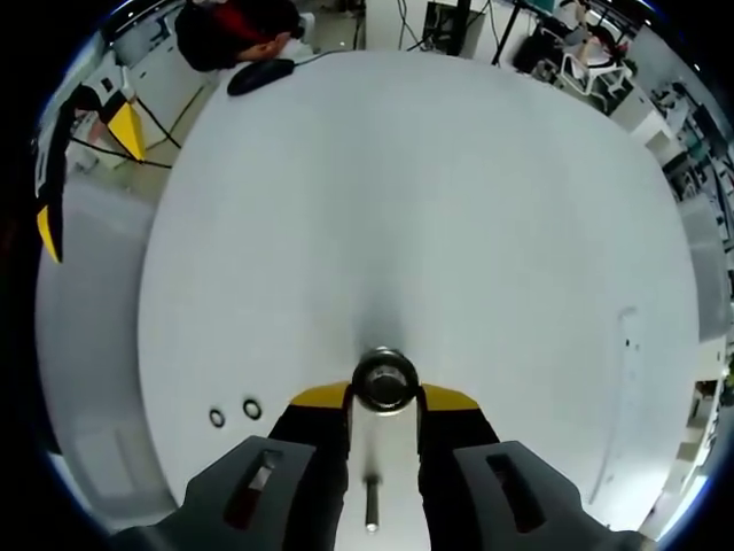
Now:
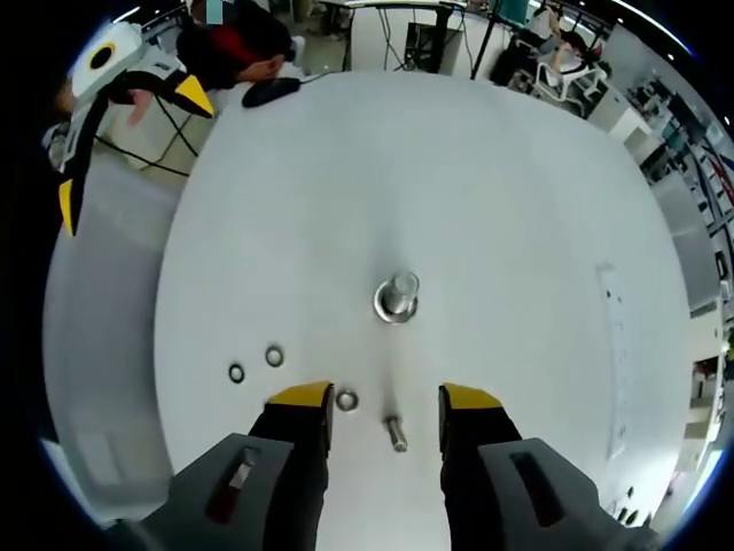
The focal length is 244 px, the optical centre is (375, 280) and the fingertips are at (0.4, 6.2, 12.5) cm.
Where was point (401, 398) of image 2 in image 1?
[385, 461]
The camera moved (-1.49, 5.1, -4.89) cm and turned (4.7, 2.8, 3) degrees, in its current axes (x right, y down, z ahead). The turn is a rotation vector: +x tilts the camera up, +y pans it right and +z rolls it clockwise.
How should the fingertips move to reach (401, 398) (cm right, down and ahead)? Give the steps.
In image 1: (385, 461)
Lens distortion: too large to triangulate
Estimated depth ≈ 19.0 cm
Right of the camera ≈ 2.2 cm
Down from the camera ≈ 10.1 cm
Offset = (right, down, depth) - fingertips = (2.2, 10.1, 19.0) - (0.4, 6.2, 12.5) = (1.8, 3.9, 6.5) cm
Between the fingers? no
